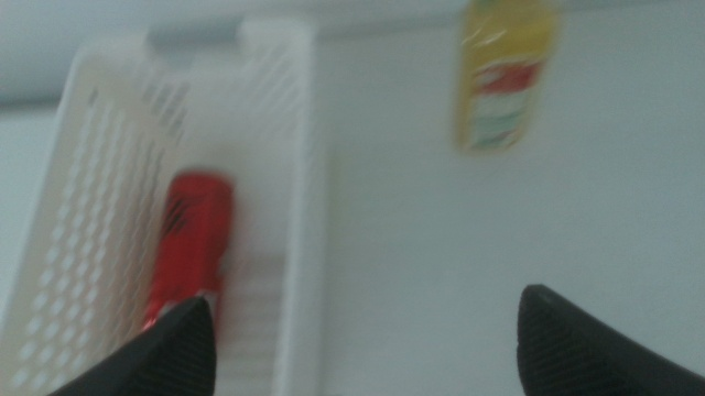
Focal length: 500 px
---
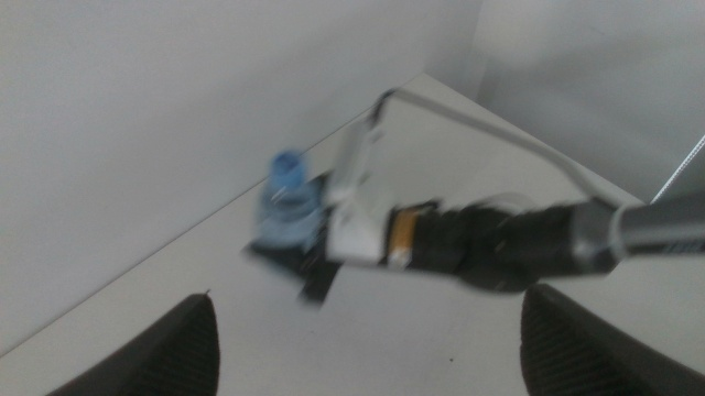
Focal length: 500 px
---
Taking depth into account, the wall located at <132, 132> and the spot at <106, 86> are 61 mm apart.
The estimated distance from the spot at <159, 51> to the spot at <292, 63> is 178 mm.
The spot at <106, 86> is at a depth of 448 mm.
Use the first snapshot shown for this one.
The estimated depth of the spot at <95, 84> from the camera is 367 mm.
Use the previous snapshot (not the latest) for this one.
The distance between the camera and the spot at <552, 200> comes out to 424 mm.
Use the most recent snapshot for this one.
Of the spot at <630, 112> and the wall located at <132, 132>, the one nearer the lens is the wall located at <132, 132>.
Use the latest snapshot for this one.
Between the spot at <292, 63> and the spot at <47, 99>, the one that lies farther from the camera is the spot at <292, 63>.
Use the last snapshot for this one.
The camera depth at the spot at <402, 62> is 786 mm.
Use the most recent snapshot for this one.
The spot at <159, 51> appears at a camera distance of 466 mm.
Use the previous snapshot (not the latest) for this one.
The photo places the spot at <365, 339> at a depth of 402 mm.
